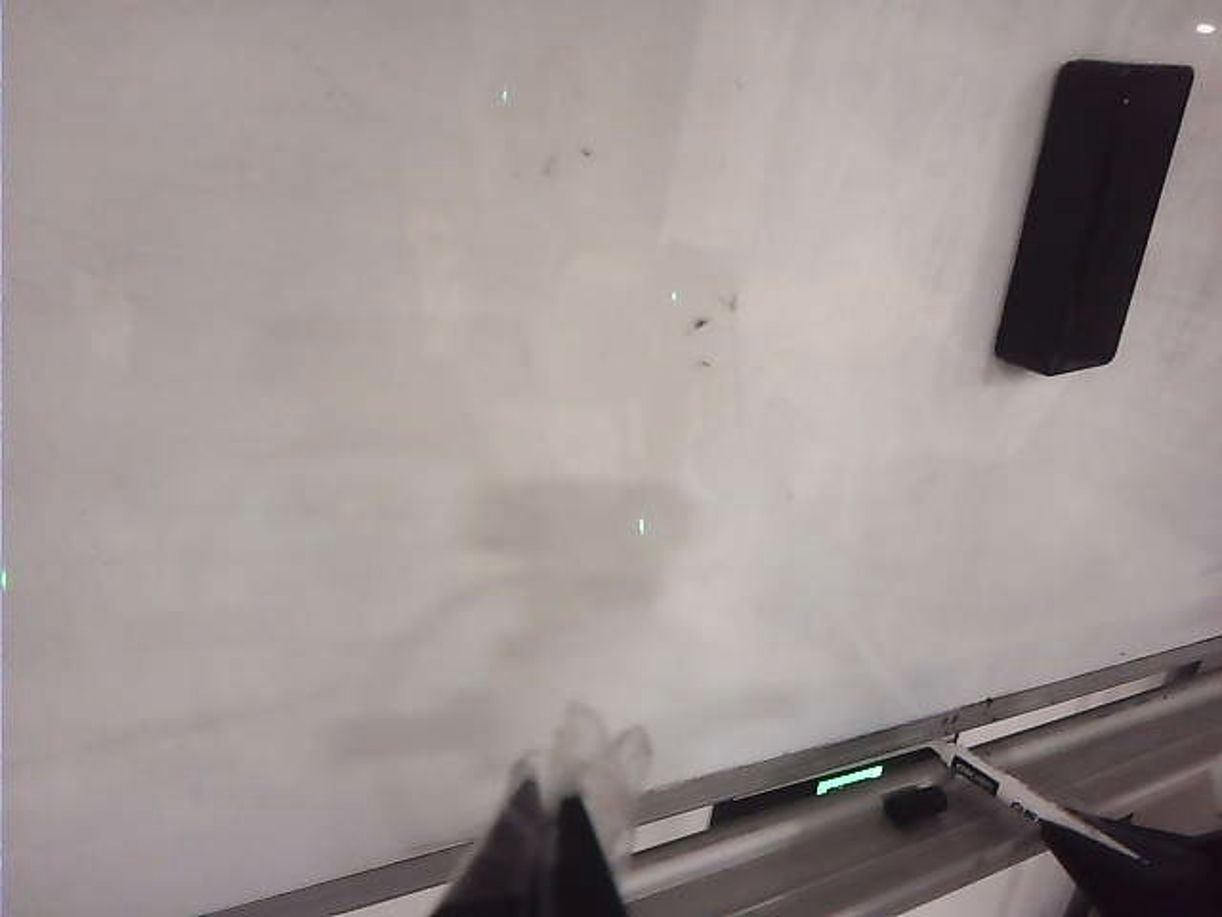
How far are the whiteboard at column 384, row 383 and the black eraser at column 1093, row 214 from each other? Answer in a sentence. distance from the whiteboard at column 384, row 383 to the black eraser at column 1093, row 214 is roughly 28.4 centimetres
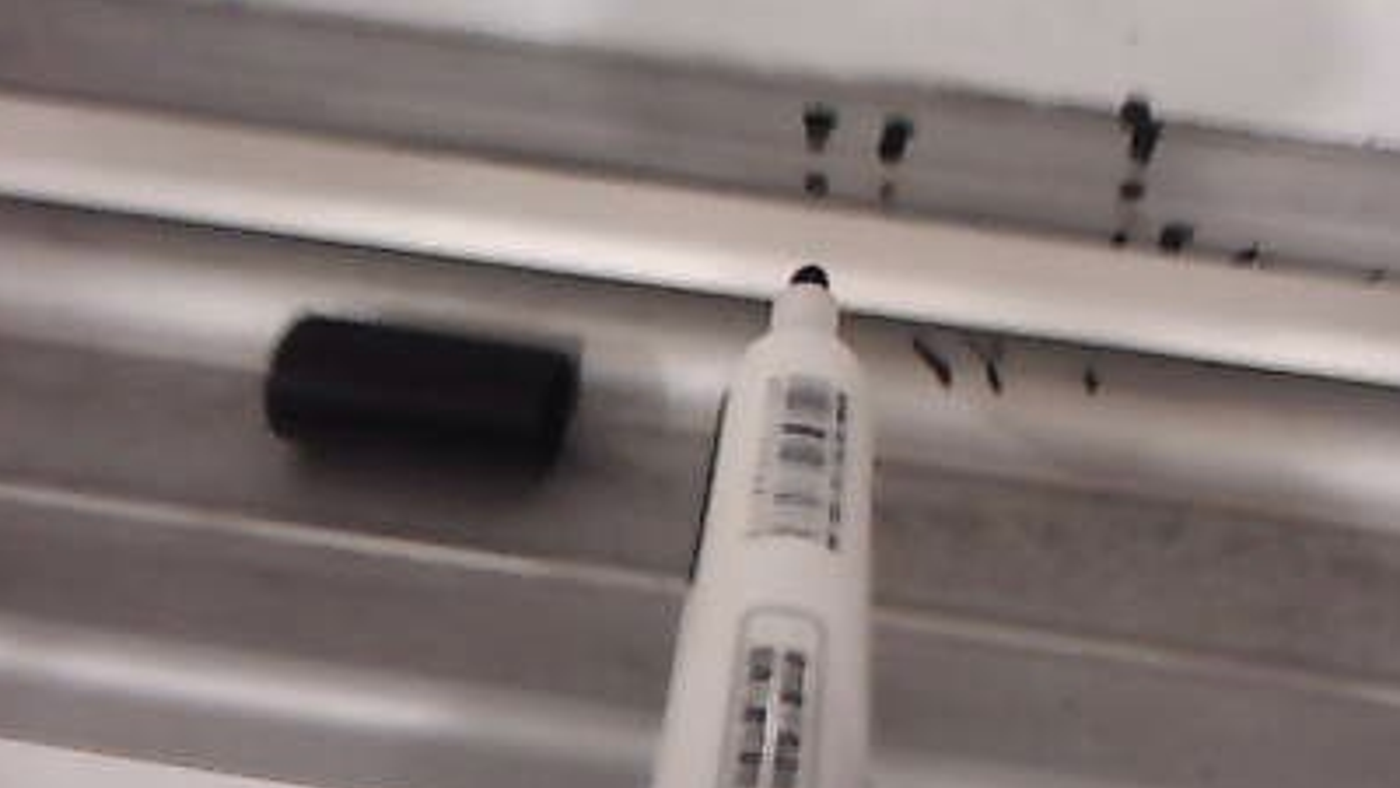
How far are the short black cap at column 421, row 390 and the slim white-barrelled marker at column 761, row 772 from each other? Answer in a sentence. distance from the short black cap at column 421, row 390 to the slim white-barrelled marker at column 761, row 772 is roughly 9.1 centimetres
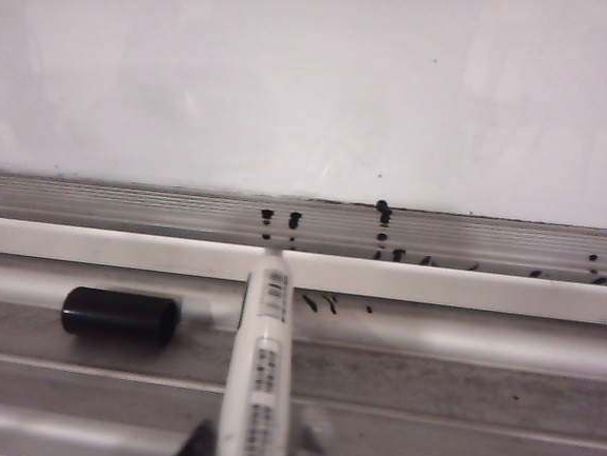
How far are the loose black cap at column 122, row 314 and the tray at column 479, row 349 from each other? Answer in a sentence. distance from the loose black cap at column 122, row 314 to the tray at column 479, row 349 is roughly 10.8 centimetres
